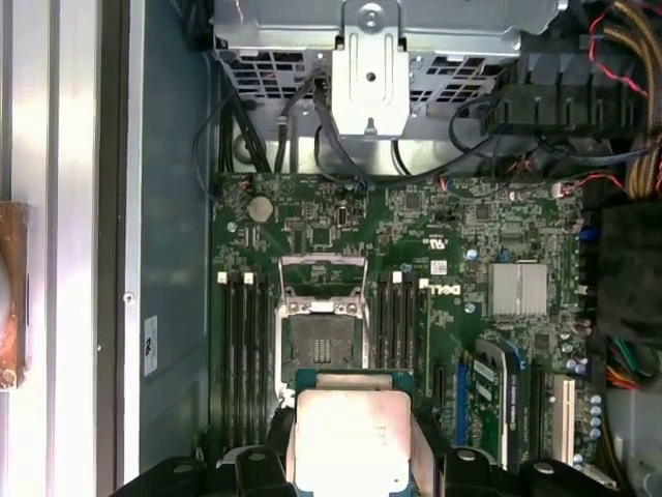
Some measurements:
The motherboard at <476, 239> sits 13 inches from the camera.
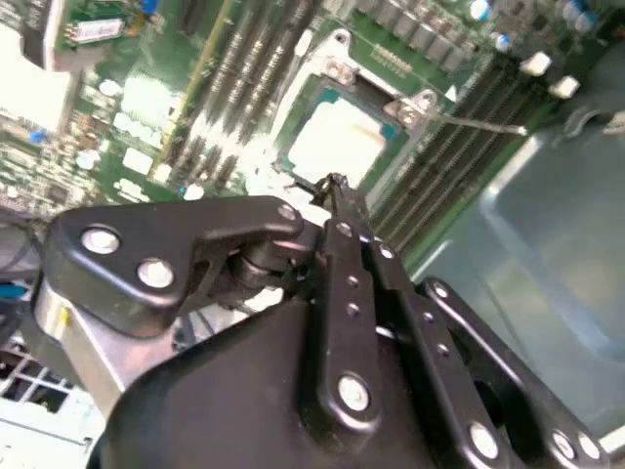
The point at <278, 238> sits 4 inches from the camera.
